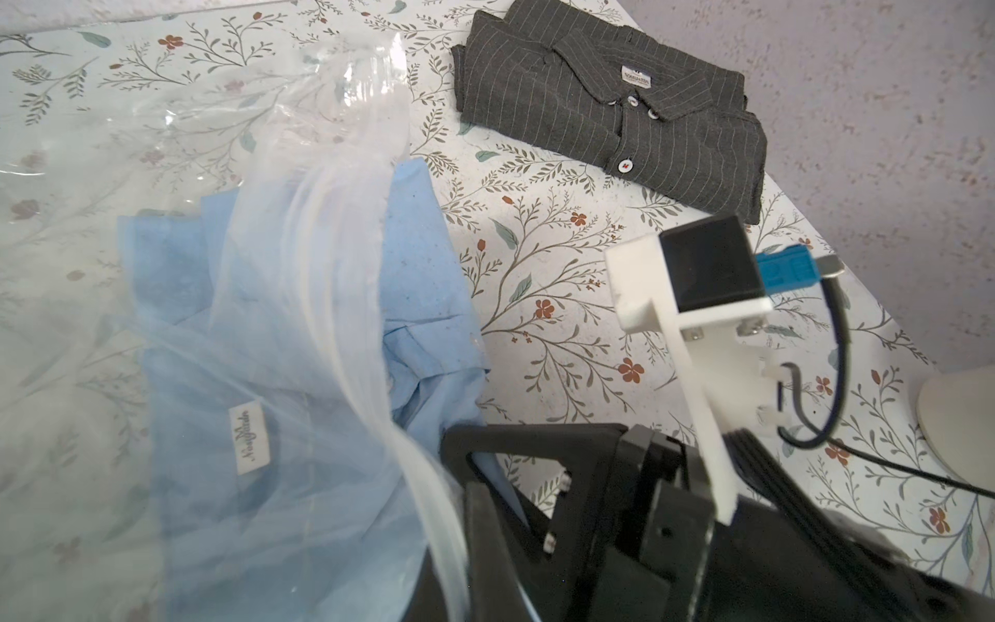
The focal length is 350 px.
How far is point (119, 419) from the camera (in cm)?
19.8
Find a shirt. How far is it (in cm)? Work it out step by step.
Pixel: (568, 81)
Opposite edges: (465, 43), (765, 156)
Span in pixels = sqrt((765 - 465)^2 + (156 - 43)^2) = 321 px
Real span ≈ 30.9 cm
Depth = focal length * real span / span in pixels = 350 * 30.9 / 321 = 33.7 cm
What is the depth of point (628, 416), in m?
0.237
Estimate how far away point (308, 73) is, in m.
0.315
